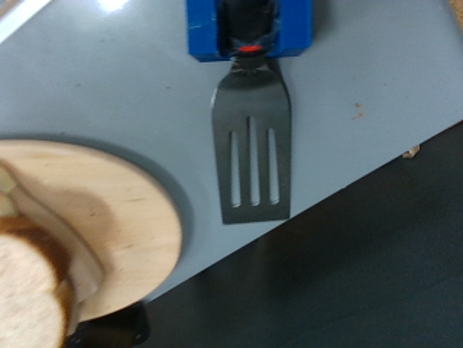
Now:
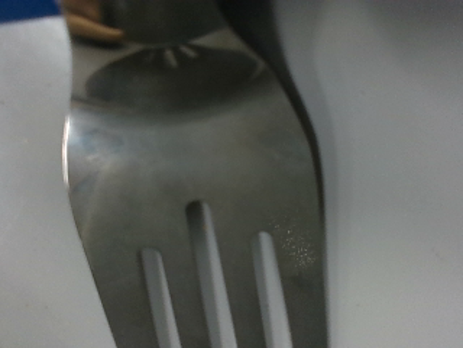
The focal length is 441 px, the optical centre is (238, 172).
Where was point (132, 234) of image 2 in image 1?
[227, 126]
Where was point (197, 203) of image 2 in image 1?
[249, 117]
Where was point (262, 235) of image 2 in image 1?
[270, 129]
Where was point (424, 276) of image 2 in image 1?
[321, 148]
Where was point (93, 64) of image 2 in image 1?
[227, 73]
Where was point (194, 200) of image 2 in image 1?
[249, 116]
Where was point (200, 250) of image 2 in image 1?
[248, 134]
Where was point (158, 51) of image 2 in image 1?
[246, 71]
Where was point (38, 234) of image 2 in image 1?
[192, 125]
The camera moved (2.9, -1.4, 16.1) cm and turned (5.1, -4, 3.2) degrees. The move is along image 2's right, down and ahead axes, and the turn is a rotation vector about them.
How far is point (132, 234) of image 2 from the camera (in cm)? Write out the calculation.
In image 1: (227, 126)
Lens distortion: small
Corrected for the turn = (227, 126) rotated by (-5.1, 4, -3.2) degrees = (256, 165)
Parallax in x = 256 - 132 = 124 px
Pixels from centre = 256 - 238 = 18 px
Depth = (focal length × move right - pixels from centre × move ahead) / parallax = (441 × 2.9 - 18 × 16.1) / 124 = (1278.9 - 289.8) / 124 = 989.1 / 124 = 8.0 cm
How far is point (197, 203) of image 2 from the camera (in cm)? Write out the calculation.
In image 1: (249, 117)
Lens distortion: small
Corrected for the turn = (249, 117) rotated by (-5.1, 4, -3.2) degrees = (278, 155)
Parallax in x = 278 - 197 = 81 px
Pixels from centre = 278 - 238 = 40 px
Depth = (focal length × move right - pixels from centre × move ahead) / parallax = (441 × 2.9 - 40 × 16.1) / 81 = (1278.9 - 644) / 81 = 634.9 / 81 = 7.8 cm
